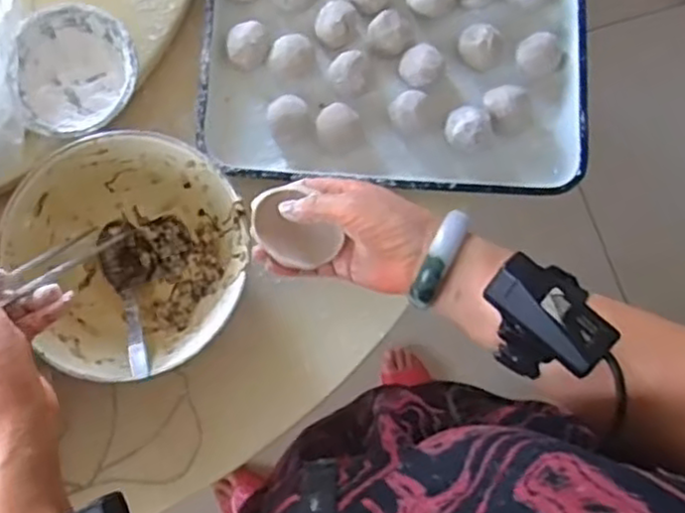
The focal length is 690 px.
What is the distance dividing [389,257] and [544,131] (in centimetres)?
29.9

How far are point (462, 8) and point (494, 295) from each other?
1.238ft

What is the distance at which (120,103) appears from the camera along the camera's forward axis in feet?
1.88

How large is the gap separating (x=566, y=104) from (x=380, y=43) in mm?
188

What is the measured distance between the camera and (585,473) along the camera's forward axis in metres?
0.30

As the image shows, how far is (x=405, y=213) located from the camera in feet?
1.50

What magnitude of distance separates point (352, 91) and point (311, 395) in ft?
0.93

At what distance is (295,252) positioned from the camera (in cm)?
50.8

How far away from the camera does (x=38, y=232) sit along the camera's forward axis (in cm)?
58.5

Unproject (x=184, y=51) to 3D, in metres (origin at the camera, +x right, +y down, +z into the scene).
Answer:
(-0.158, -0.205, 0.653)

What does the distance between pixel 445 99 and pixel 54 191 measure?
372mm

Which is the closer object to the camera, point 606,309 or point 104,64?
point 606,309

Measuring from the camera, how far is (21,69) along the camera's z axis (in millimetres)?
589

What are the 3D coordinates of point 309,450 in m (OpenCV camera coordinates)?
(-0.039, 0.202, 0.751)

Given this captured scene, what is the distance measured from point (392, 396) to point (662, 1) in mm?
1321

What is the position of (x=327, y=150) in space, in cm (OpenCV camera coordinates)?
(-1.6, -10.2, 63.8)

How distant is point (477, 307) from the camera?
454mm

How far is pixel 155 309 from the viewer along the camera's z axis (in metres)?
0.62

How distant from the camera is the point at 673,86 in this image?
5.542 ft
